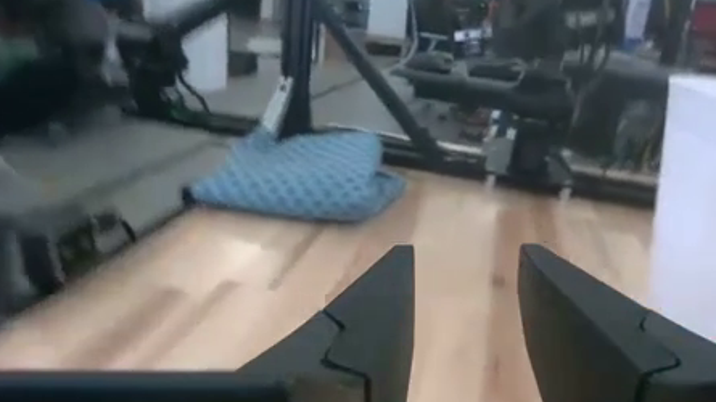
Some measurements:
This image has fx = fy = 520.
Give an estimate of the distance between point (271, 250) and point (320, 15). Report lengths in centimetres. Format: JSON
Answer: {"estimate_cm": 38}
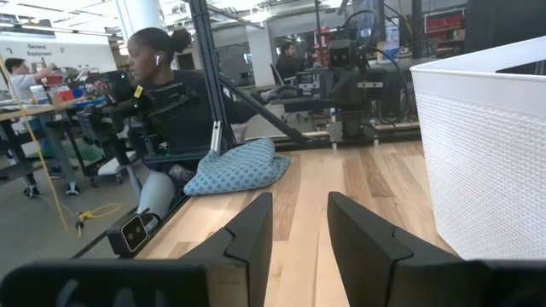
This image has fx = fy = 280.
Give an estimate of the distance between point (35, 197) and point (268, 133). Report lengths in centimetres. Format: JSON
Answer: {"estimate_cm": 361}
